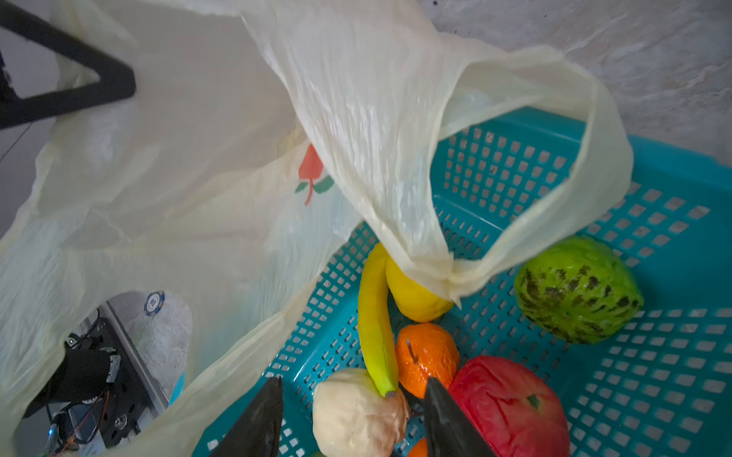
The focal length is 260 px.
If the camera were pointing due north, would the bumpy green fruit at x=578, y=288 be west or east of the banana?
east
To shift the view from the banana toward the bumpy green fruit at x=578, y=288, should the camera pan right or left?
right
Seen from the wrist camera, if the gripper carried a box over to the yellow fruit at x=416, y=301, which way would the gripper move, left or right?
right
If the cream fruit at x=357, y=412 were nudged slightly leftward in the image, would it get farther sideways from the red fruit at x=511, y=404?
yes
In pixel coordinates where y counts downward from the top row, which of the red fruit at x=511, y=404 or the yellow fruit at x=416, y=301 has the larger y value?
the red fruit
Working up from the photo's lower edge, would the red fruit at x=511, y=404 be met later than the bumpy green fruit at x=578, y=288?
no
